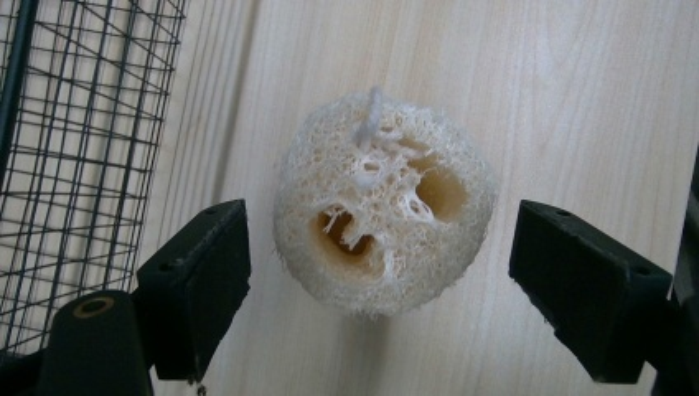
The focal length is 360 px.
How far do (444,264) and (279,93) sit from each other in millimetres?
122

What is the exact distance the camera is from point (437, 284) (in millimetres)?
100

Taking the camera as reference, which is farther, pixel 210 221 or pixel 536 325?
pixel 536 325

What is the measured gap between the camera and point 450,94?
0.172 metres

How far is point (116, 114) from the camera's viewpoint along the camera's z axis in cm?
18.3

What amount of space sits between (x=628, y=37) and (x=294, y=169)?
0.175 metres

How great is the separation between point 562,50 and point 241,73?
0.512 feet

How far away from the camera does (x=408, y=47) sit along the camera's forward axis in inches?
6.83

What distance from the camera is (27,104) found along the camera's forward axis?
0.610 ft

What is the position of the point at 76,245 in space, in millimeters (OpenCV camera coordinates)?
(-141, 24, 184)

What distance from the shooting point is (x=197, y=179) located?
0.589 feet

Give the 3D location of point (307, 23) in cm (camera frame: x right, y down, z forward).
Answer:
(-2.1, -8.6, 17.7)

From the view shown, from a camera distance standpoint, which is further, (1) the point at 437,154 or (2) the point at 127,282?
(2) the point at 127,282

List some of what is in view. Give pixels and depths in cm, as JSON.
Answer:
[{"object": "loofah sponge", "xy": [383, 202], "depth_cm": 9.7}]

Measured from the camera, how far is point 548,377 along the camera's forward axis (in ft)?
0.552

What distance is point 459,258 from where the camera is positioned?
0.099 metres

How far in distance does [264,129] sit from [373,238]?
102 millimetres
